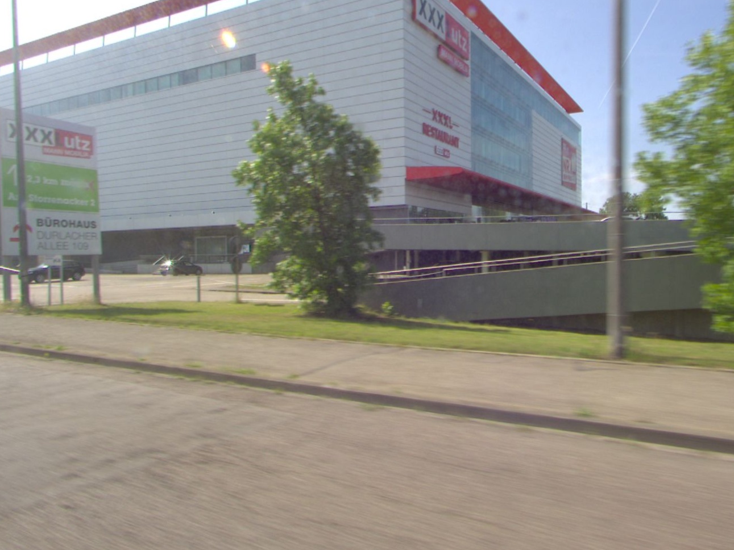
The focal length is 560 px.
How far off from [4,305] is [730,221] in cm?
1890

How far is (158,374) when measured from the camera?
7920mm

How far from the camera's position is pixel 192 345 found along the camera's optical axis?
31.4 feet

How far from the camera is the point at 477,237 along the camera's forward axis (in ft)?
89.9

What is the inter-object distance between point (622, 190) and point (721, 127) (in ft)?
17.8

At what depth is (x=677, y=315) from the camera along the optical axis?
1363 cm

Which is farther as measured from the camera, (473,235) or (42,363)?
(473,235)

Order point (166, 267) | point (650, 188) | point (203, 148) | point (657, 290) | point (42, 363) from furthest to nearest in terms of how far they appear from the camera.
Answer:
point (203, 148)
point (166, 267)
point (657, 290)
point (650, 188)
point (42, 363)

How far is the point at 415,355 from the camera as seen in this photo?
8.11 meters

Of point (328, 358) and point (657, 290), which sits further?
point (657, 290)

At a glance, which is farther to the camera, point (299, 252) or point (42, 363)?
point (299, 252)

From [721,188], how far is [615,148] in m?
4.38

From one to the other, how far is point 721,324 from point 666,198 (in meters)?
2.78

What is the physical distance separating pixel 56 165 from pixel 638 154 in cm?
1749

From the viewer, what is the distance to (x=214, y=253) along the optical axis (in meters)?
57.8

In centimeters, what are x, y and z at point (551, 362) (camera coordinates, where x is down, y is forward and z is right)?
(113, 726, 247)

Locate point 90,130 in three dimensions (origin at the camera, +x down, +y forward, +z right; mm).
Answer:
(-4724, 19973, -9324)

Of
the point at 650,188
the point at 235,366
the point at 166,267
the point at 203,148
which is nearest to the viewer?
the point at 235,366

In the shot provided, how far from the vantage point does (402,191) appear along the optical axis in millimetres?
50728

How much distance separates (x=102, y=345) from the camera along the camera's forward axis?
994 cm

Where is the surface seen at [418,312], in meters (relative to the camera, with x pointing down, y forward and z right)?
(1.10, 16.91, 1.61)

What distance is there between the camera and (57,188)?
18996mm

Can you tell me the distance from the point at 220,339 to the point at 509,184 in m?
51.5
